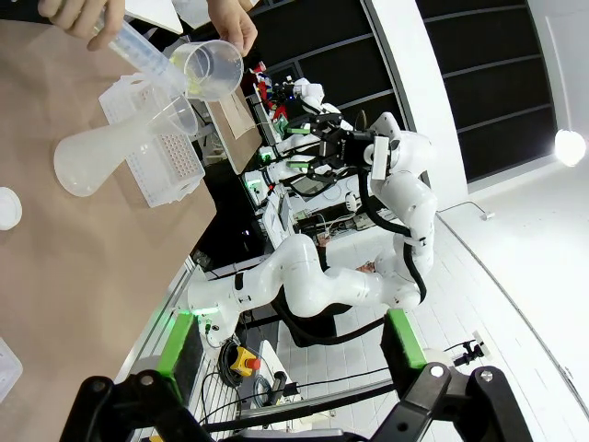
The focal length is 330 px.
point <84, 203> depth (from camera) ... 1.5 ft
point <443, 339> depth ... 8.8 ft
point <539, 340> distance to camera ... 6.9 ft
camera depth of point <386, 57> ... 14.3 ft
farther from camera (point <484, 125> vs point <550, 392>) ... point <484, 125>
